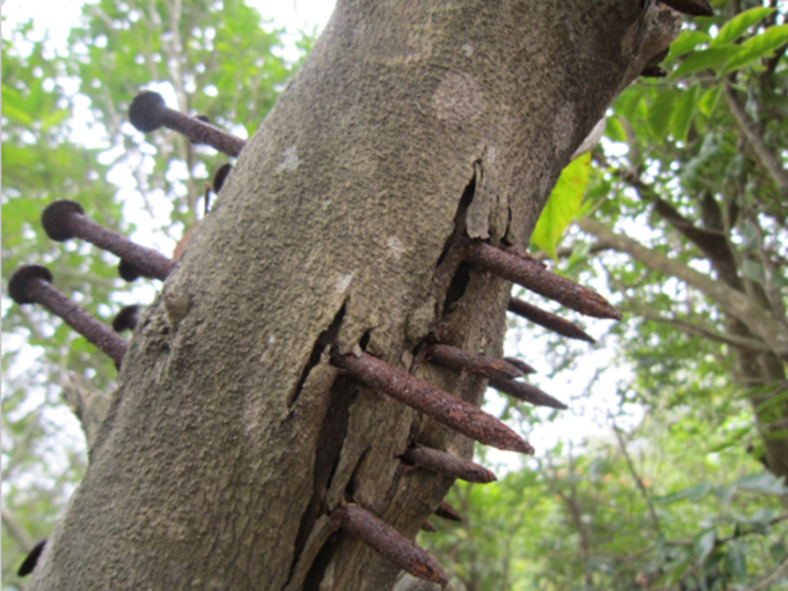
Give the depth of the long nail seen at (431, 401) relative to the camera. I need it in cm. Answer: 18.0 centimeters
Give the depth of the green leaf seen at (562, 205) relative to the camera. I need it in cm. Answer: 33.5 centimeters
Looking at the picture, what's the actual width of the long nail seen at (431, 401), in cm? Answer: 0.6 centimeters
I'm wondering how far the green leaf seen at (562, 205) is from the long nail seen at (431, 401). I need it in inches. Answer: 7.0 inches
